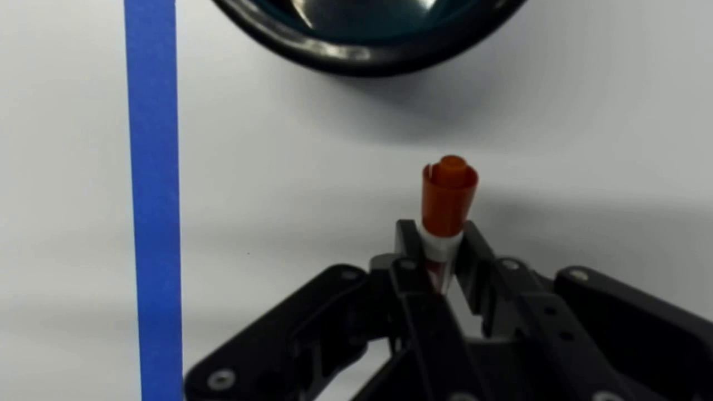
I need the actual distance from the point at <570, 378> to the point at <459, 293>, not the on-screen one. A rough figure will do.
About 15 cm.
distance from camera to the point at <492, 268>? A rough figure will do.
About 13 cm.
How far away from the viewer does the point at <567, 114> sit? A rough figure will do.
About 20 cm.
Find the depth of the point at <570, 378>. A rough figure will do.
About 7 cm.
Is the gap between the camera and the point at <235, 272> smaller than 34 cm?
Yes.
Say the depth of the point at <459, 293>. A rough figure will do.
About 22 cm.
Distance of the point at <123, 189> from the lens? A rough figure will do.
About 21 cm.
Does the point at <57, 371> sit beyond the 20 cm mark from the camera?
Yes.
